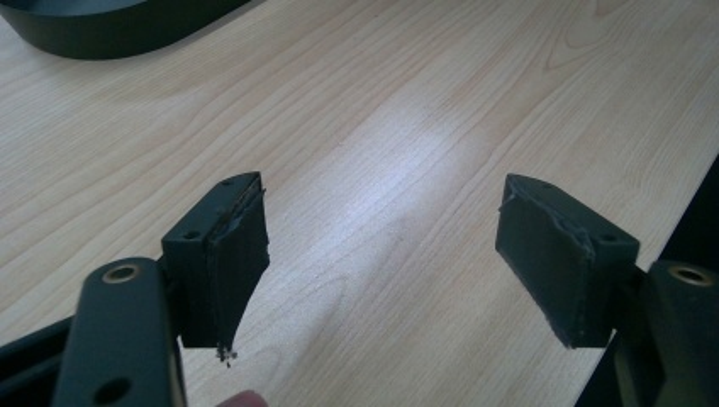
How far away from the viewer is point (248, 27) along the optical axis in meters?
0.242

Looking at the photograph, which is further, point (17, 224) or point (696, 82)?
point (696, 82)

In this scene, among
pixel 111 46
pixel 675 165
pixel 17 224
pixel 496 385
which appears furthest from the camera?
pixel 111 46

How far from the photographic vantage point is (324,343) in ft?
0.501

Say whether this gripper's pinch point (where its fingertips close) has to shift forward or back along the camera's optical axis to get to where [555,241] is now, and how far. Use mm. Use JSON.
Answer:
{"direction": "back", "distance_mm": 25}

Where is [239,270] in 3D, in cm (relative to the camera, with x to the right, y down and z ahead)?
(-3.0, 1.7, 9.1)

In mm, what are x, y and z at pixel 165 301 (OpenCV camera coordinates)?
(-36, 18, 67)

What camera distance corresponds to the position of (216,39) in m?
0.236

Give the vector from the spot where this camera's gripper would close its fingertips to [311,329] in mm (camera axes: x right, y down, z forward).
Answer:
(-25, 58, 47)

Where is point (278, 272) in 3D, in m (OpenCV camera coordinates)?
(-0.037, 0.031, 0.166)

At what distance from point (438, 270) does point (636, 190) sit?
0.379ft

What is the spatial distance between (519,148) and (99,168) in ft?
0.732

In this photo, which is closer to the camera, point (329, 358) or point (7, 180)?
point (329, 358)

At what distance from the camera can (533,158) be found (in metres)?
0.197

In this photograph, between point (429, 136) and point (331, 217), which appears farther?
point (429, 136)

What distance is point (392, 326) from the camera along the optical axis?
0.156 metres

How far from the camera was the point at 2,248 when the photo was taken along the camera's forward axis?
169 millimetres

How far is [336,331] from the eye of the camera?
155mm

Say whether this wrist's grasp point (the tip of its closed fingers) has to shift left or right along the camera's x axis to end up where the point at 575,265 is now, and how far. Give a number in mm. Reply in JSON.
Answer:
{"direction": "right", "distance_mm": 40}

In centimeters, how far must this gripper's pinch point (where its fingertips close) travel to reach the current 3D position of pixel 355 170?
8.5

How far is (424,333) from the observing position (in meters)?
0.155

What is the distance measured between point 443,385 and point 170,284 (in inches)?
4.55

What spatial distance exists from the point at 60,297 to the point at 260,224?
0.396ft

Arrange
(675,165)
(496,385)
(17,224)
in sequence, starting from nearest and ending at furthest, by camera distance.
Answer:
(496,385), (17,224), (675,165)

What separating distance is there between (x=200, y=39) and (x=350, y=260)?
177 mm

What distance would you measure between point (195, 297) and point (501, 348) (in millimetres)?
127

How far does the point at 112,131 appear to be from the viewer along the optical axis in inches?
7.92
